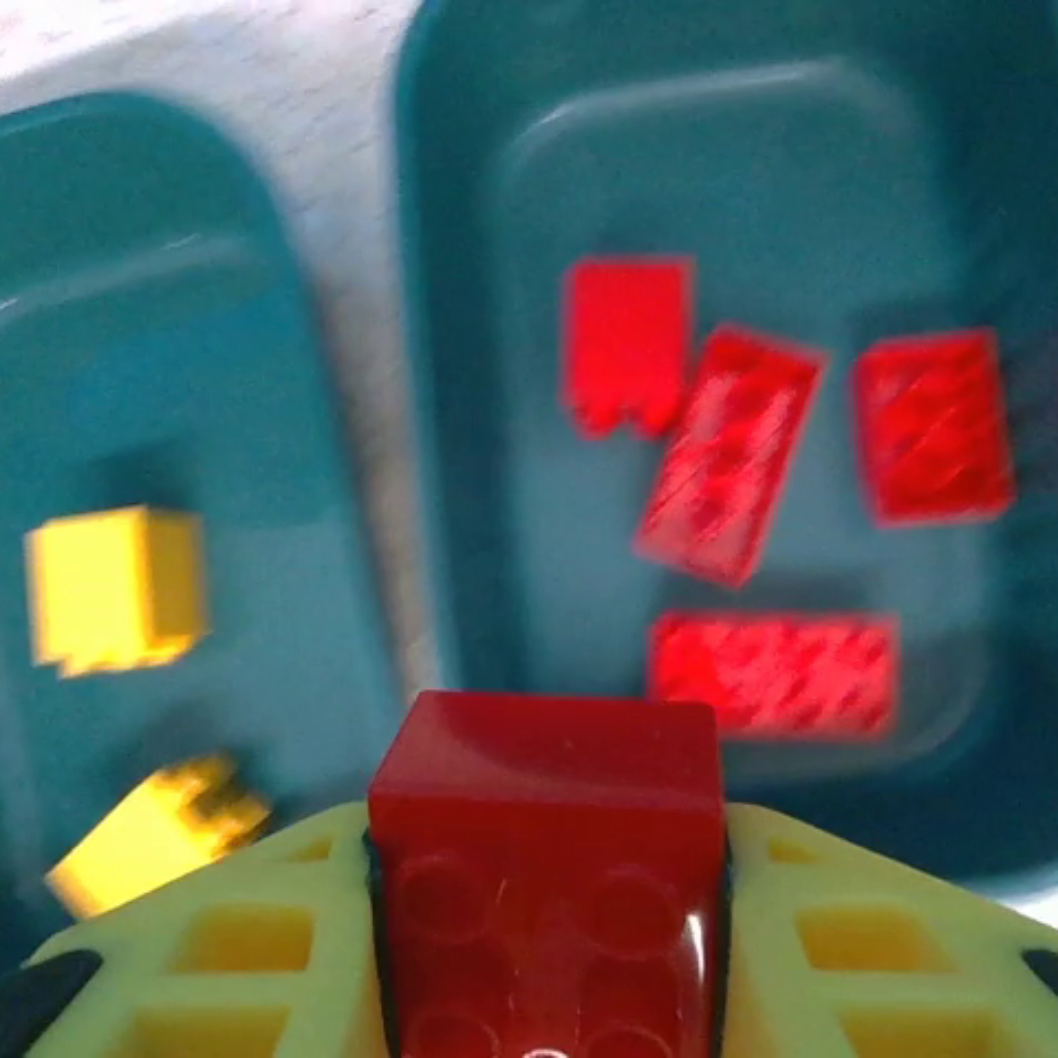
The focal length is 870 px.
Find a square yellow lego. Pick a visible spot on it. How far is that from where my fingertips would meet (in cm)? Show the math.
Where the fingertips would meet: pixel (556, 858), depth ≈ 9.3 cm
Square yellow lego: pixel (115, 574), depth ≈ 24.2 cm
Ahead = object depth - fingertip depth = 24.2 - 9.3 = 14.9 cm
Right of the fingertips ≈ -12.2 cm
Down from the fingertips ≈ -2.4 cm
Total distance = √(ahead² + right² + down²) = √(14.9² + (-12.2)² + (-2.4)²) = 19.4 cm
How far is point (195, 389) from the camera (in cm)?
27.7
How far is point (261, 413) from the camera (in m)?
0.27
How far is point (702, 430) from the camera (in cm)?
23.8
